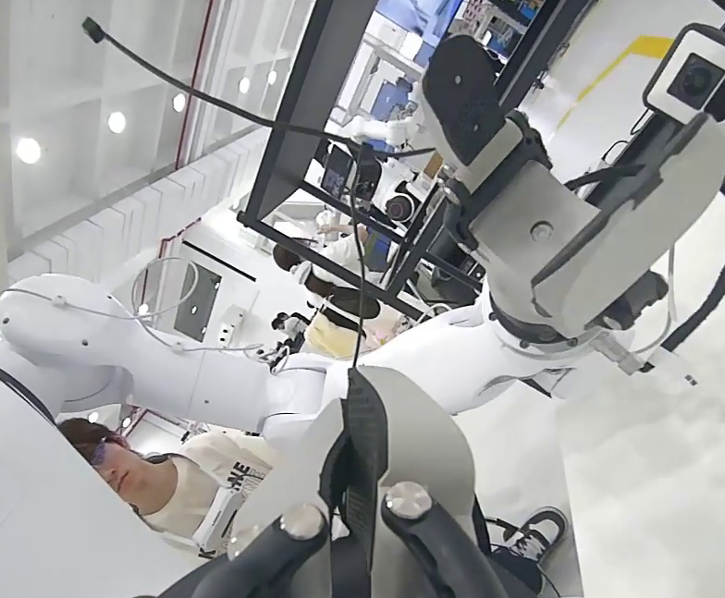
Q: Of the two, the spot at (556, 494) and the spot at (144, 160), which is closest to the camera?
A: the spot at (556, 494)
Q: What distance is the spot at (158, 274) from the camera at?
A: 497 centimeters
Q: Check if the spot at (202, 491) is closer to camera than the spot at (144, 570). Reply YES or NO.
A: NO
Q: I'm trying to tell which is farther from the camera, the spot at (690, 41) or the spot at (572, 411).
A: the spot at (572, 411)
Q: what is distance between the spot at (690, 41) and the spot at (158, 274)
A: 538 centimeters
